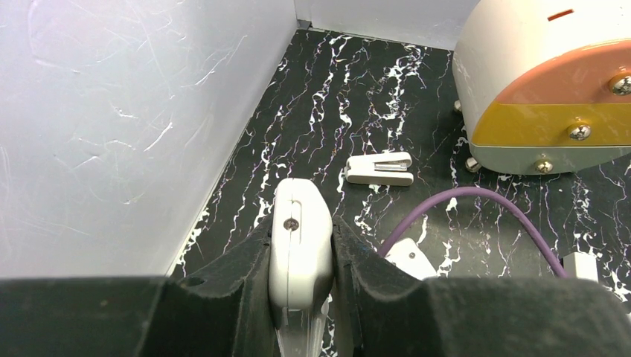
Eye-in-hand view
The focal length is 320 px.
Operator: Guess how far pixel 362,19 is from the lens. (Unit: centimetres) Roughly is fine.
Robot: 70 centimetres from the camera.
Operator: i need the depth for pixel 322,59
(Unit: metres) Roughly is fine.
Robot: I'd say 0.69 metres.
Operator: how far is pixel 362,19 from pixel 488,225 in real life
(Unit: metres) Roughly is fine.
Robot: Best guess: 0.50 metres.
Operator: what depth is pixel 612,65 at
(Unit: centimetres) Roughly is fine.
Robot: Roughly 32 centimetres from the viewpoint.
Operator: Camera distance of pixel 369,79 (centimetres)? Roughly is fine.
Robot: Looks like 65 centimetres.
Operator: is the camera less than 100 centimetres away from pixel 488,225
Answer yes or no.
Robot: yes
